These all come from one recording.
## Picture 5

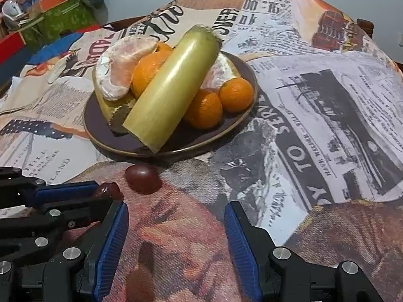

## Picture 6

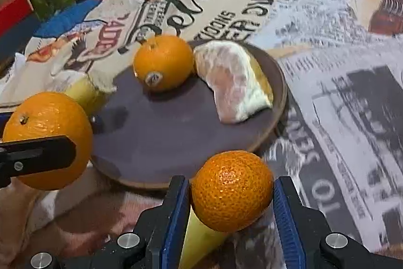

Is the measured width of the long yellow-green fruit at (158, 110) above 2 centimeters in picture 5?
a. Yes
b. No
a

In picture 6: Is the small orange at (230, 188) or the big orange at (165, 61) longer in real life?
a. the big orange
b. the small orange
a

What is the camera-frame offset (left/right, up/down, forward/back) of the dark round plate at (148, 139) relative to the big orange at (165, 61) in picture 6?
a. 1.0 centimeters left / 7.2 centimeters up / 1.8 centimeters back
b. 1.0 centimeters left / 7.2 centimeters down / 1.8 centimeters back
b

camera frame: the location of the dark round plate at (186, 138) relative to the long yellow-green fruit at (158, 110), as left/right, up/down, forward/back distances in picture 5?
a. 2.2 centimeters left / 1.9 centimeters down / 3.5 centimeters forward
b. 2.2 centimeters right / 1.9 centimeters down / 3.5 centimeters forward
b

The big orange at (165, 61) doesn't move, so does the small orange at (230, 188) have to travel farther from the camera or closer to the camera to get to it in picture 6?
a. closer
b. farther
b

